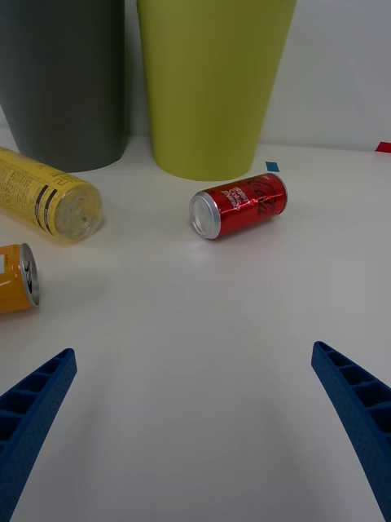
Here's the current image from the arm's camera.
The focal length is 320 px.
1. For a 7.7 cm opening, is the shiny red can at pixel <238, 204> narrow enough?
(1) No (2) Yes
2
2. Quick one: depth of the gray bin at pixel <65, 77>?
(1) 22.4 cm (2) 37.6 cm
2
3. Of the light green bin at pixel <213, 81> and the yellow plastic bottle at pixel <46, 202>, which one is farther from the camera?
(1) the yellow plastic bottle (2) the light green bin
2
